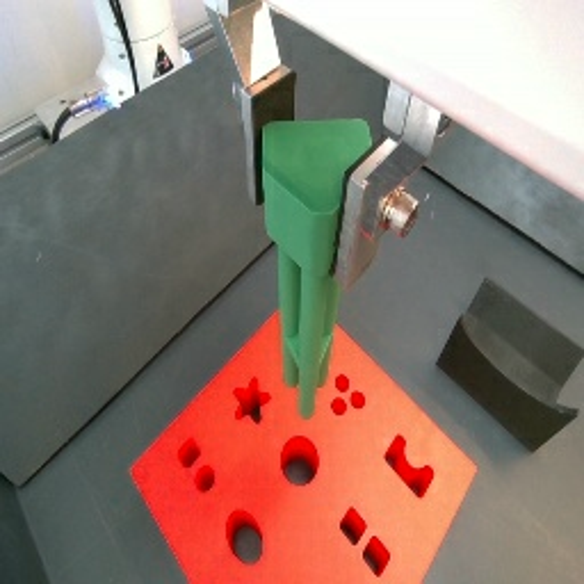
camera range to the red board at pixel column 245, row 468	12.9 inches
